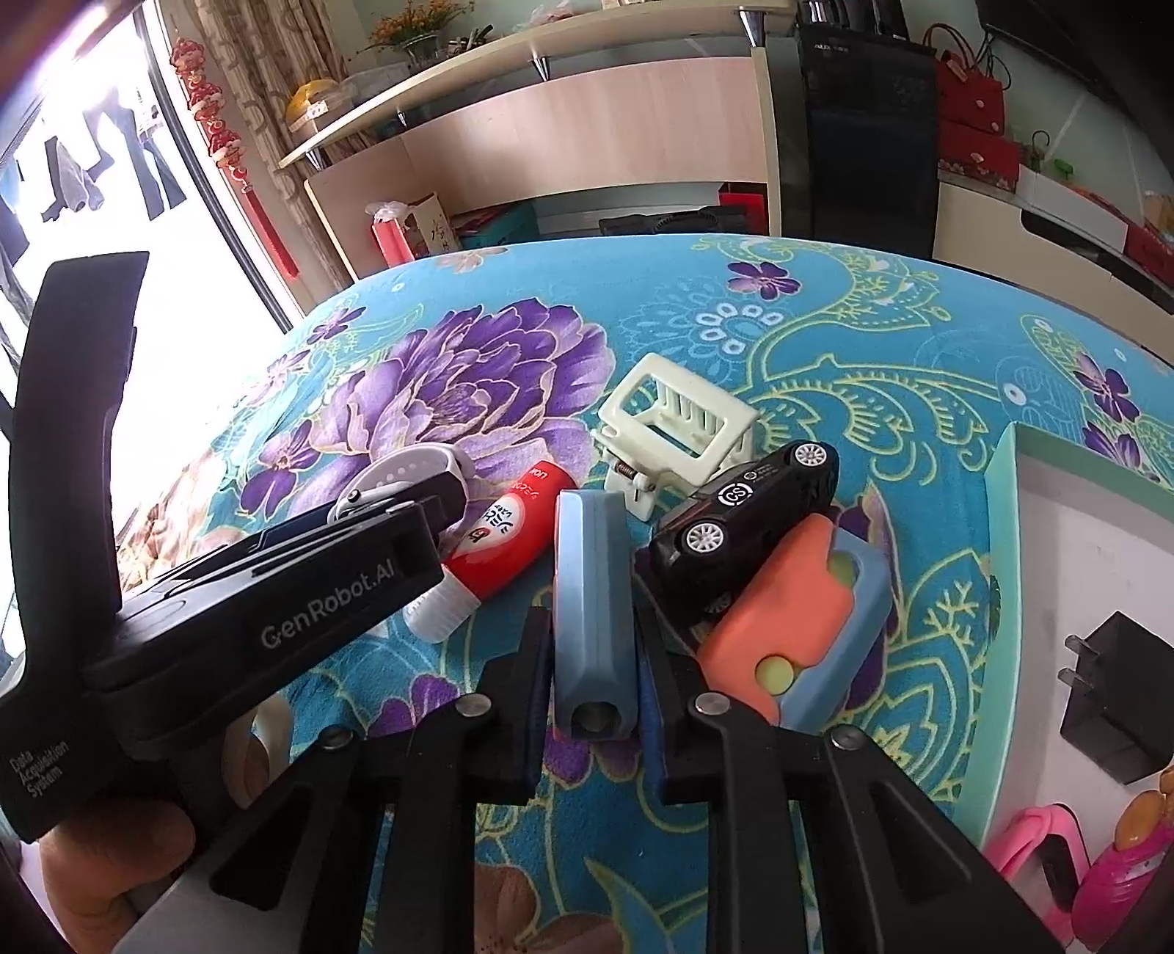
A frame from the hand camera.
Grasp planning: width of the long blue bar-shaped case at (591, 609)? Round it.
About 2 cm.

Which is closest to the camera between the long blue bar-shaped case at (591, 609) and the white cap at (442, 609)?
The long blue bar-shaped case.

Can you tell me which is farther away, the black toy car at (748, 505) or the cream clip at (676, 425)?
The cream clip.

